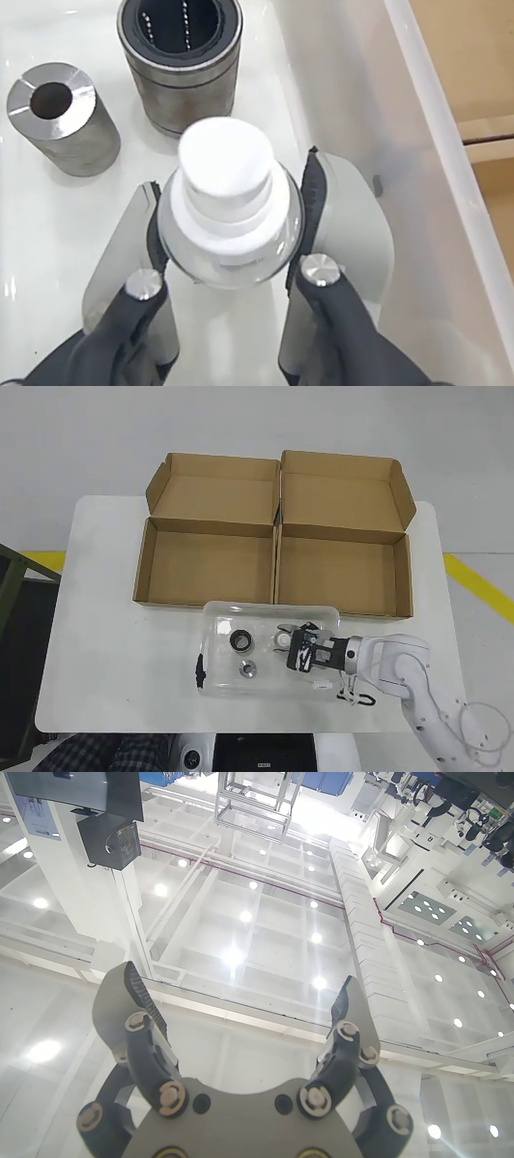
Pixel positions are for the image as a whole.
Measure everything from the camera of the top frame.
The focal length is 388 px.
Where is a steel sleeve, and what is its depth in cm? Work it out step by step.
Pixel: (62, 119)
Edge pixels: (39, 150), (94, 88)
Size in pixels = sqrt((94 - 39)**2 + (150 - 88)**2) = 83 px
True size ~ 3.6 cm
Depth = focal length * true size / size in pixels = 388 * 3.6 / 83 = 16.8 cm
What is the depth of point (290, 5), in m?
0.230
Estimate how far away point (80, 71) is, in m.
0.169
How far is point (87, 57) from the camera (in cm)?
22.7
